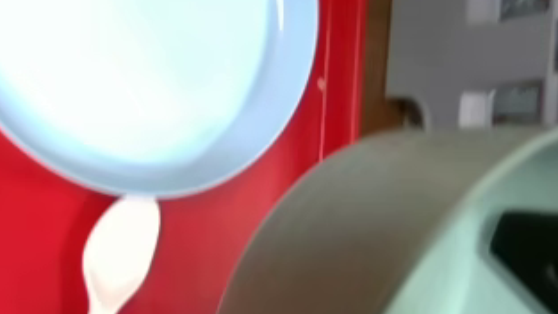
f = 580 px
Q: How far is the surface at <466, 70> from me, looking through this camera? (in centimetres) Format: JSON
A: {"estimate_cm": 33}
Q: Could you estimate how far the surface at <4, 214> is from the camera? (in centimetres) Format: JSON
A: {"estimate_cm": 23}
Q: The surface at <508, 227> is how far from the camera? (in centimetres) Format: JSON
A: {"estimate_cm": 16}
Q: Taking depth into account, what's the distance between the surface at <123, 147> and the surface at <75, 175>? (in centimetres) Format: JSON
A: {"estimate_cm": 4}
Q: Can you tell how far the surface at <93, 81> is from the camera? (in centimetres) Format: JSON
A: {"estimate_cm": 26}
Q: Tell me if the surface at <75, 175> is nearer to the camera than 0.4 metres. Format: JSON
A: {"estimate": true}
